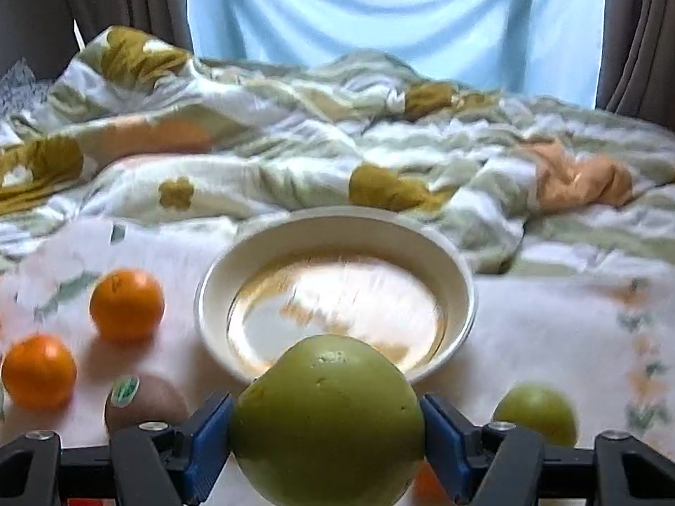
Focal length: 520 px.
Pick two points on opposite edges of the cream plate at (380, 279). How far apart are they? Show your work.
Actual size ≈ 19.7 cm
Edges: (197, 294), (474, 294)
Size in pixels = 474 − 197 = 277 px
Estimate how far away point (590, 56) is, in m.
1.298
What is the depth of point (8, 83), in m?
1.272
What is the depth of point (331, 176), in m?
0.840
